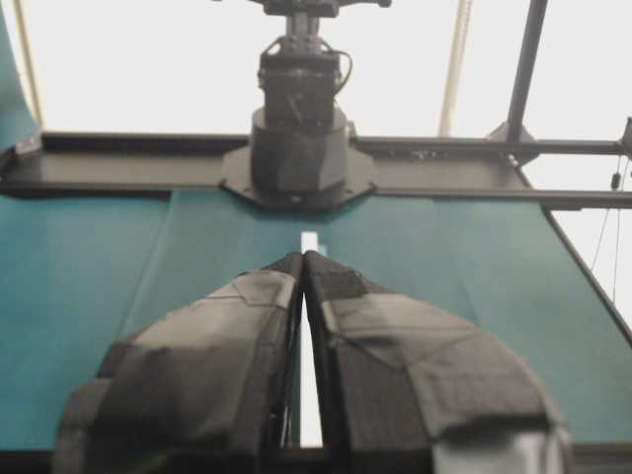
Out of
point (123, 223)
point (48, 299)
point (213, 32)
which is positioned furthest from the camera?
point (213, 32)

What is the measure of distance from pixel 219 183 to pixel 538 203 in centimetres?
37.2

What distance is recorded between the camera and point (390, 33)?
132.8cm

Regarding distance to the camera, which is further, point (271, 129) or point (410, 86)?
point (410, 86)

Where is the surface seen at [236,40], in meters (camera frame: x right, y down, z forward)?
(-0.143, -0.402, 1.315)

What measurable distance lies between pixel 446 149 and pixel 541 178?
12.9 centimetres

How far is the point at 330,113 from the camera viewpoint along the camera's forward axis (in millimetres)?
685

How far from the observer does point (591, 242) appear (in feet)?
2.203

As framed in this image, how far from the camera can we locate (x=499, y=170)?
2.660 ft

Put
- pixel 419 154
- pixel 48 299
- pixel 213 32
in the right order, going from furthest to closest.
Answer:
pixel 213 32, pixel 419 154, pixel 48 299

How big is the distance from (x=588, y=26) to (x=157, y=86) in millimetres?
896

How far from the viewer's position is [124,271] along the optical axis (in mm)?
598

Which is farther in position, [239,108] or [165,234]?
[239,108]

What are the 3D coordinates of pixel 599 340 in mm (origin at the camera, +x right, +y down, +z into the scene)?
(244, 89, 517)

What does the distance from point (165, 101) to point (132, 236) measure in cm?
78.7

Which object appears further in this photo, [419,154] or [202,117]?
[202,117]

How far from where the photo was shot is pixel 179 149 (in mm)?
853

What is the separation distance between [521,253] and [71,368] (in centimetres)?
43.4

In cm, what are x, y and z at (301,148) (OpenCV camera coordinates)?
(-0.3, -9.3, 69.3)

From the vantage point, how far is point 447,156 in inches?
33.38

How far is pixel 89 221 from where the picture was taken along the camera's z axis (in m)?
0.679

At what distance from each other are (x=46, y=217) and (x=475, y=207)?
1.568 feet

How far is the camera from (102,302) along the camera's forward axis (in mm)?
554
